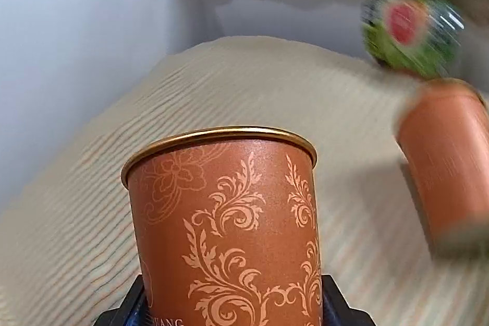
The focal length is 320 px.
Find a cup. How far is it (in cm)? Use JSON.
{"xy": [221, 203], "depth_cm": 8.0}
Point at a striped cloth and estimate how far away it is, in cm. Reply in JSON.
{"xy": [57, 260], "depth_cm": 23.4}
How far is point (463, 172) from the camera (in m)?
0.13
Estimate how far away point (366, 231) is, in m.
0.19
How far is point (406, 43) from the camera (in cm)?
23.9
